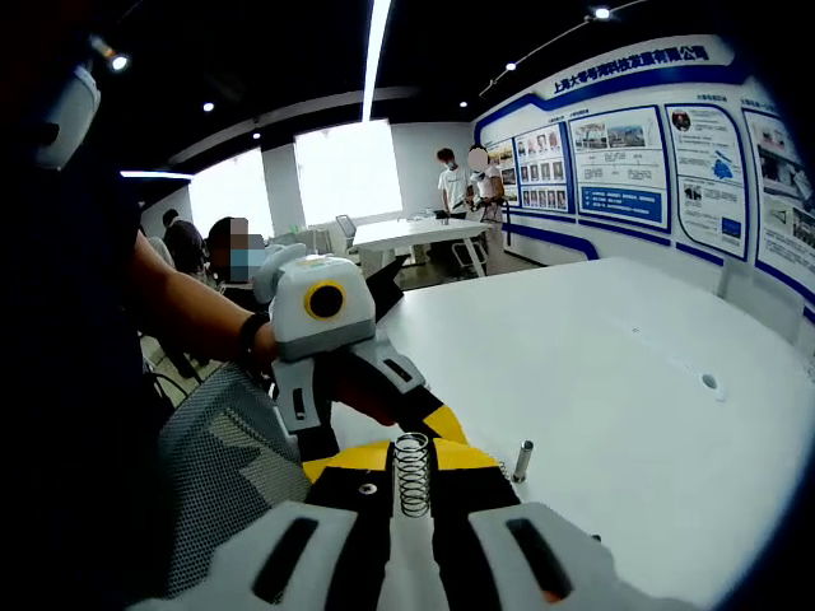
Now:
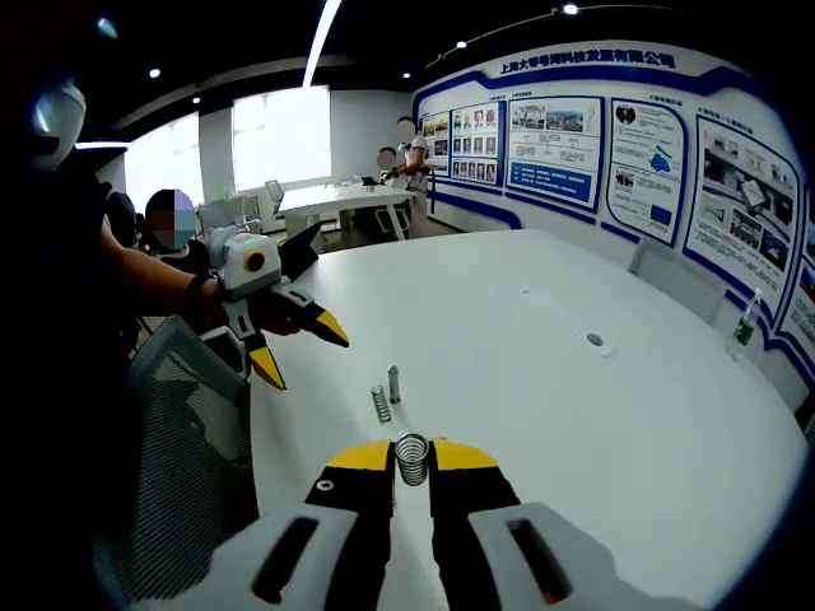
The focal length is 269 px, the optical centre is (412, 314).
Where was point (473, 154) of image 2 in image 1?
[541, 181]
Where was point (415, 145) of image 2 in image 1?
[491, 175]
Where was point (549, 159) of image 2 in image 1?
[618, 180]
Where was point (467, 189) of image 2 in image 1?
[540, 218]
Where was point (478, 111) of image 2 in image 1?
[540, 135]
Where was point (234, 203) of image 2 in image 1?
[305, 236]
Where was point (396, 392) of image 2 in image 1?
[521, 472]
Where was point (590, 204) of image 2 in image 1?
[663, 224]
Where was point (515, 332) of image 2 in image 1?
[635, 382]
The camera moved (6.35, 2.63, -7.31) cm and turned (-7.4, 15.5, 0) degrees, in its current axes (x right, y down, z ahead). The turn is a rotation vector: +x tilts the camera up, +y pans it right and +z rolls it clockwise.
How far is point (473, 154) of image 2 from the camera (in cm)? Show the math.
Same point in image 1: (541, 181)
Lens distortion: too large to triangulate
Depth by eye ≈ 302.5 cm
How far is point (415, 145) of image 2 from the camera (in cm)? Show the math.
Same point in image 1: (491, 175)
Lens distortion: too large to triangulate
Depth by eye ≈ 230.7 cm
